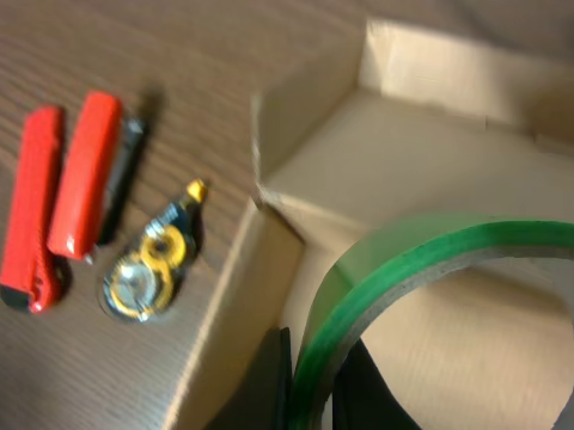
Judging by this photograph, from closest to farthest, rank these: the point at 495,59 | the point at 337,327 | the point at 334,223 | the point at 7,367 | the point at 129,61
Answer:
the point at 337,327 < the point at 334,223 < the point at 495,59 < the point at 7,367 < the point at 129,61

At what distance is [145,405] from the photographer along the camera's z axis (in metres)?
0.243

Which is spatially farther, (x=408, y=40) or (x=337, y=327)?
(x=408, y=40)

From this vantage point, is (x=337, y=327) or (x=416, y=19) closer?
(x=337, y=327)

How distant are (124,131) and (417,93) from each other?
20.1 cm

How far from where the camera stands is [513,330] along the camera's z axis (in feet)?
0.677

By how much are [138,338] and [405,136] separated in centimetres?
20.3

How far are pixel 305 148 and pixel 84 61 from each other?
0.227m

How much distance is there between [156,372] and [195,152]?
144 mm

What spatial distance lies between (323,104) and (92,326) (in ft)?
0.665

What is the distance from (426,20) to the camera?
25.8 centimetres

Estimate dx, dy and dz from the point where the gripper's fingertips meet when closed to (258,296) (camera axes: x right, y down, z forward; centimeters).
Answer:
(-2.1, 0.4, 9.1)

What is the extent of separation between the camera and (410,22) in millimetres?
260

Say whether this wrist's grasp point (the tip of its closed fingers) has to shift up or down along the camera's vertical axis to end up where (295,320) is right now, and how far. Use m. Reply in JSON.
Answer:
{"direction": "down", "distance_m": 0.028}

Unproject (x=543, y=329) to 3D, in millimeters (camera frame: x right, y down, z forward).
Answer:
(142, 64, 203)

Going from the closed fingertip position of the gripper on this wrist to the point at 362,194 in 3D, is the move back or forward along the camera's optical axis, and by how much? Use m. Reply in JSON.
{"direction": "forward", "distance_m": 0.059}

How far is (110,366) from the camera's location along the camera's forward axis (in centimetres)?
25.2

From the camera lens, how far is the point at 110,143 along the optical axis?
0.248m

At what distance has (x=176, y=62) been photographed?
291 millimetres

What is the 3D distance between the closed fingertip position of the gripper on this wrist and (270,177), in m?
0.081

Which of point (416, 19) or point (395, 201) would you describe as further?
point (416, 19)

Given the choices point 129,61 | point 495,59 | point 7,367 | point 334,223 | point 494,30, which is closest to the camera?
point 334,223

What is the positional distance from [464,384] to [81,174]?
253mm

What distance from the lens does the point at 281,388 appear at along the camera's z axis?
0.064 meters

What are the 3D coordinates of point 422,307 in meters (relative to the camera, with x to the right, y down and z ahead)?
(0.079, 0.054, 0.219)

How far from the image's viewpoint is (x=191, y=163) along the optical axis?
0.271 m

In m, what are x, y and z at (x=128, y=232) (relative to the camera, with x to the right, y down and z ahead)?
(-0.105, 0.012, 0.269)
